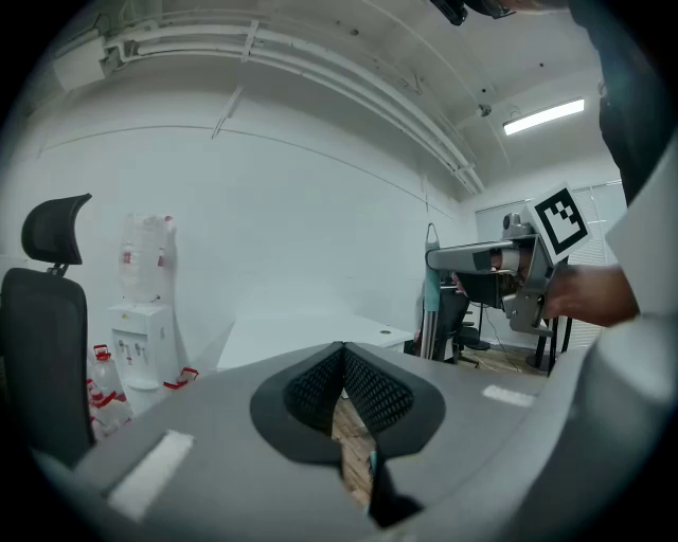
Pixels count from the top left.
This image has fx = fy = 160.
<question>Estimate, in the real 3D scene, the distance from the spot at pixel [390, 156] to the spot at pixel [479, 359]. Answer in meters. Return JSON.</question>
<answer>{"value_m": 2.77}</answer>
<question>Estimate, in the real 3D scene, the distance from the spot at pixel [464, 188] to the spot at pixel [296, 348]. Answer in meters. Return JSON.</question>
<answer>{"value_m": 3.58}</answer>
<question>Estimate, in the real 3D scene, the distance from the spot at pixel [424, 155] to the spot at pixel [393, 133]. Answer in meters. Return JSON.</question>
<answer>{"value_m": 0.69}</answer>
<question>Need the farther of the spot at pixel [464, 188] and the spot at pixel [402, 309] from the camera. Return JSON.</question>
<answer>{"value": "spot at pixel [464, 188]"}</answer>
